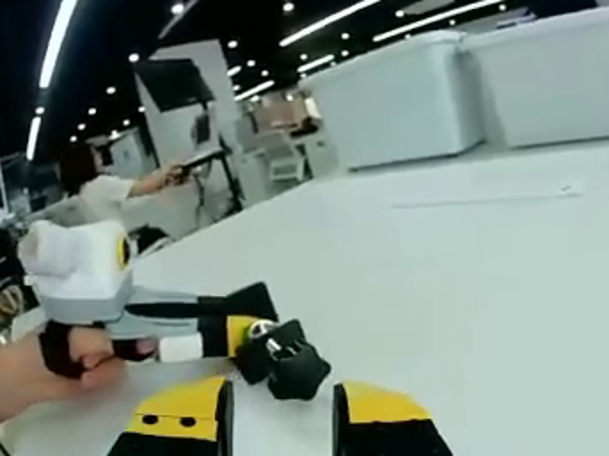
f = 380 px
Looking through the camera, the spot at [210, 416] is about 8.5 cm away.
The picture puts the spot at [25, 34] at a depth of 251.9 cm.
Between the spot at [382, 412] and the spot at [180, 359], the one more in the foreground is the spot at [382, 412].
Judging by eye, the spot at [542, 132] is 63.2 cm from the camera.
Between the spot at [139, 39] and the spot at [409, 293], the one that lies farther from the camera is the spot at [139, 39].
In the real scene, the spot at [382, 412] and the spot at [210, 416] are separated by 4.4 cm, point to point.
